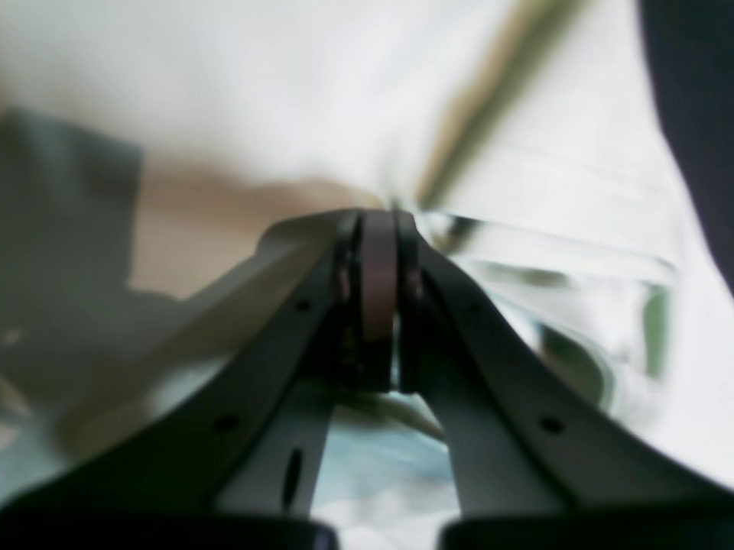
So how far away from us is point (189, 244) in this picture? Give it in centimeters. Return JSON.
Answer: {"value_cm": 10.3}
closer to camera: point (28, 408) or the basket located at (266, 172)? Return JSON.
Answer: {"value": null}
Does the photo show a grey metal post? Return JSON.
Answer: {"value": false}
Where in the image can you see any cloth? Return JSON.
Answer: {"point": [546, 198]}
